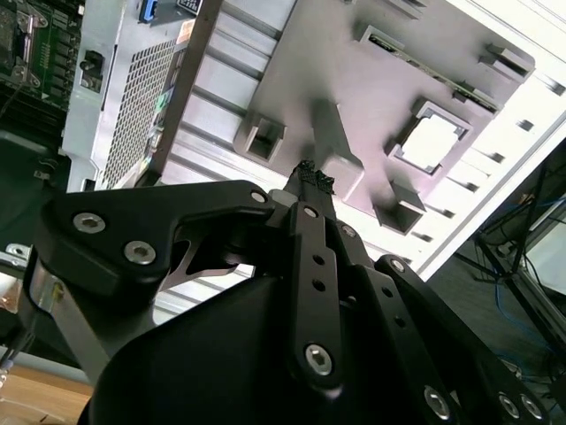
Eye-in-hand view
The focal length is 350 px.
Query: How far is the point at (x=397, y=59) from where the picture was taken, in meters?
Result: 0.317 meters
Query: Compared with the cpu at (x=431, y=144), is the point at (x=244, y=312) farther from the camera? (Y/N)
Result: N
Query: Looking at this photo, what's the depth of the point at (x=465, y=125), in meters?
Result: 0.333 meters
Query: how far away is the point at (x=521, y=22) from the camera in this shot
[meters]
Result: 0.301 meters
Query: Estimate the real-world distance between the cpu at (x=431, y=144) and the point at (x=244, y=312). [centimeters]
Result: 32.0 centimeters
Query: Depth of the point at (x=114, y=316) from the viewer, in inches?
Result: 2.8 inches
